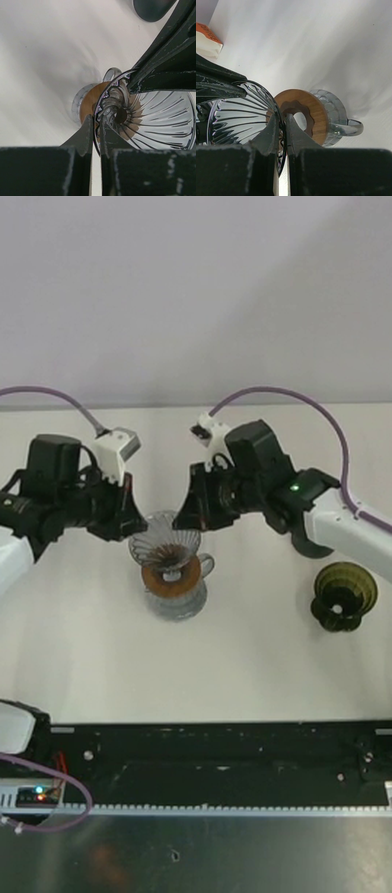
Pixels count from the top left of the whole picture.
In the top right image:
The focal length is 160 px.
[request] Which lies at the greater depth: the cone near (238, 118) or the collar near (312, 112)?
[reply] The collar is deeper.
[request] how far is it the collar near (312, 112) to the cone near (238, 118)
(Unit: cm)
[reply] Just about 9.5cm.
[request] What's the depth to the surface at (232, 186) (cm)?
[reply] Estimated at 2.9cm.
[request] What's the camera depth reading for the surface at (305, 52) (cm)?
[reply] I'd estimate 33.6cm.
